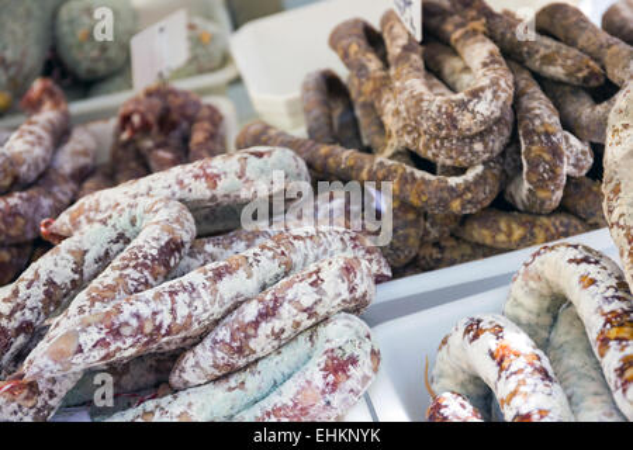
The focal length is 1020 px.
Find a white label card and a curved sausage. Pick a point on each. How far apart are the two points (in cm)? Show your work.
White label card: at (159, 49), depth ≈ 80.3 cm
Curved sausage: at (500, 370), depth ≈ 48.2 cm
Gap in the image plane ≈ 29.4 cm
Depth gap = 80.3 - 48.2 = 32.1 cm
Distance = √(gap in the image plane² + depth gap²) = √(29.4² + 32.1²) = 43.5 cm
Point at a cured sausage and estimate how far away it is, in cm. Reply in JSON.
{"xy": [190, 310], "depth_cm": 51.3}
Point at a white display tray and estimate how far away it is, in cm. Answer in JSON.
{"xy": [436, 325], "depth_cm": 56.4}
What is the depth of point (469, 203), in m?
0.627
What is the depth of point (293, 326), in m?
0.517
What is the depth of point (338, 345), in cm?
51.3
